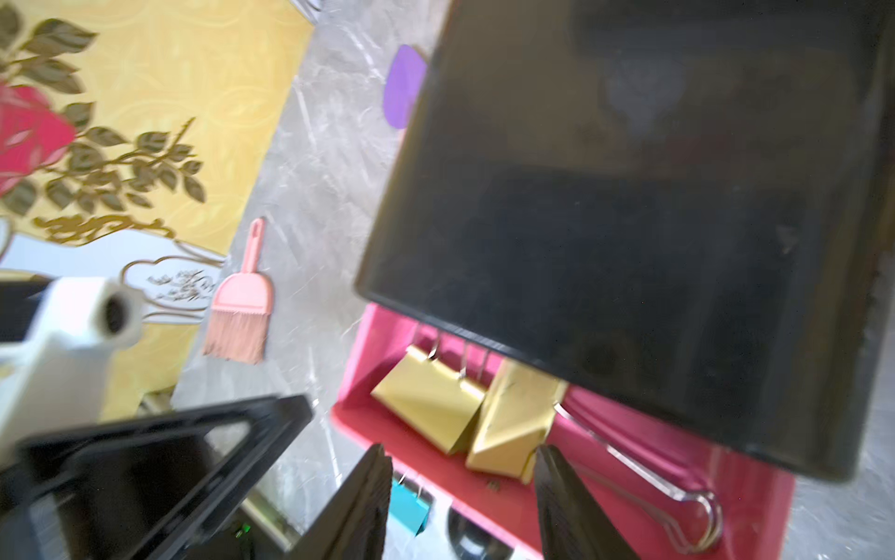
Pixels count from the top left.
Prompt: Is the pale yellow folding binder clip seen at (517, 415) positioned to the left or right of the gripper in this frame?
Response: right

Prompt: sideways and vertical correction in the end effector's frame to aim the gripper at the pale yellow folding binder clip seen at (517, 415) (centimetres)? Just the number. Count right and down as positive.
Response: 2.7, 2.6

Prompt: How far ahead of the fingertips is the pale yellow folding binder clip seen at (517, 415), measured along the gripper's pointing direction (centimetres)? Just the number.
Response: 4.0

